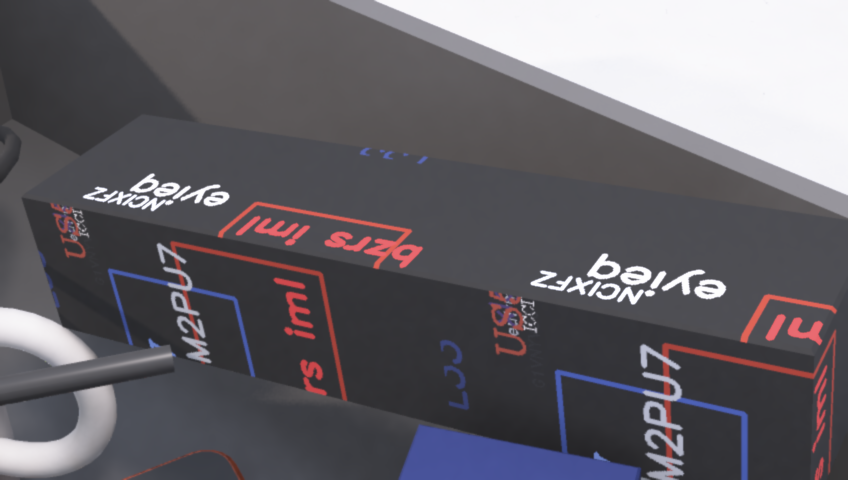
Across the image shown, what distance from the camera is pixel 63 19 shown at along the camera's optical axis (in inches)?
18.45

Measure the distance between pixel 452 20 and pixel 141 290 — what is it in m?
0.31

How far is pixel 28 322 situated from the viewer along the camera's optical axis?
33.6cm

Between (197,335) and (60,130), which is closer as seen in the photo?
(197,335)

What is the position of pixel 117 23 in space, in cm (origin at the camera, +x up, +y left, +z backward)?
(7.3, 10.4, -45.0)

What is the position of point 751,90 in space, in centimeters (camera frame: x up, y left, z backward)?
(6.3, -13.8, -55.9)

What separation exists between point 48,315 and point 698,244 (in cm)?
25.8

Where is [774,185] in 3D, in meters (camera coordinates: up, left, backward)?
(0.013, -0.084, -0.321)

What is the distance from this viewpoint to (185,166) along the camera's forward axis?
1.061 feet

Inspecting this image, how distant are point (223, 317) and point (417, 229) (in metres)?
0.05

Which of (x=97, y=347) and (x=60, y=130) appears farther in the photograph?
(x=60, y=130)

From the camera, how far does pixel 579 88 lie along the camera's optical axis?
34.9 centimetres

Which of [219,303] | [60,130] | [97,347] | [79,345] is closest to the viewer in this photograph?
[219,303]

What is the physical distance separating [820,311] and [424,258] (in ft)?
0.26

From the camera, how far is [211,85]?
17.18 inches

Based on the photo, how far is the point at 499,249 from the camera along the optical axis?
27.2 centimetres

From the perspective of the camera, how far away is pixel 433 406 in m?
0.29

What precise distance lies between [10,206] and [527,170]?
0.715ft

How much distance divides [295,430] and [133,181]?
0.12 m

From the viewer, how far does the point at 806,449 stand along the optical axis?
242 mm

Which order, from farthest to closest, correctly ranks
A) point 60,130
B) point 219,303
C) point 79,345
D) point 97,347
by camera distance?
point 60,130 > point 97,347 > point 79,345 > point 219,303

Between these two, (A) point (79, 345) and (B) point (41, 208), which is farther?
(A) point (79, 345)

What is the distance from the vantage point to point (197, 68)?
0.44 metres
